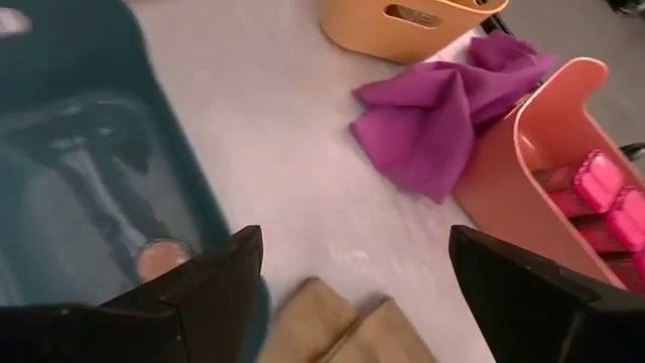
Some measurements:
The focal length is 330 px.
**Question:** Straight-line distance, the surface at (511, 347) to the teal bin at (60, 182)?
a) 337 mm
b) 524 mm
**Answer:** a) 337 mm

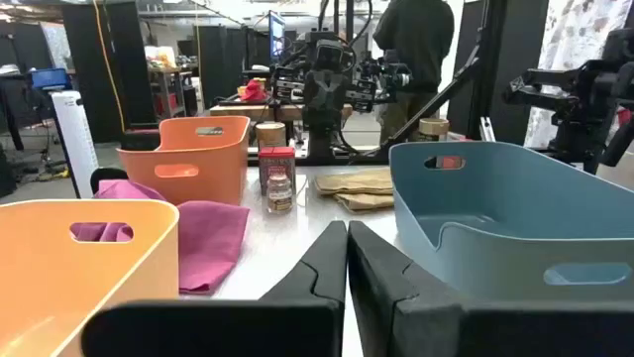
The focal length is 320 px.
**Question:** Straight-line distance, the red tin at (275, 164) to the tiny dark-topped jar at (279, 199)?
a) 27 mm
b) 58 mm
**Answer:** b) 58 mm

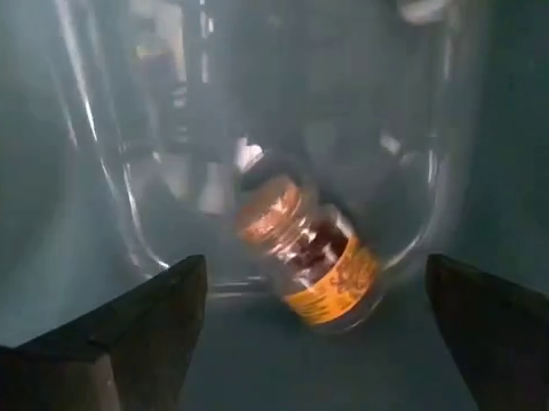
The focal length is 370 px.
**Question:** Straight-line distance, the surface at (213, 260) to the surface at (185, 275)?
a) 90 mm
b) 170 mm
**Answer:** a) 90 mm

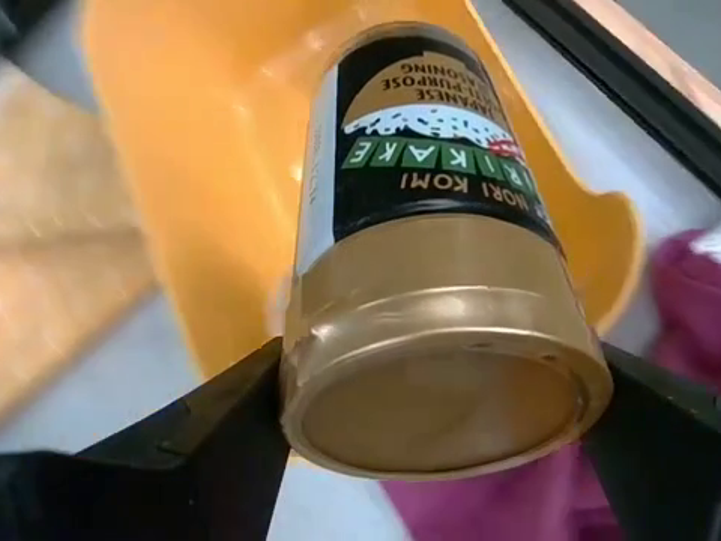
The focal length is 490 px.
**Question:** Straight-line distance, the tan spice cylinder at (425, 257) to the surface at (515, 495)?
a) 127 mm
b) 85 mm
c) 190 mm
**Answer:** c) 190 mm

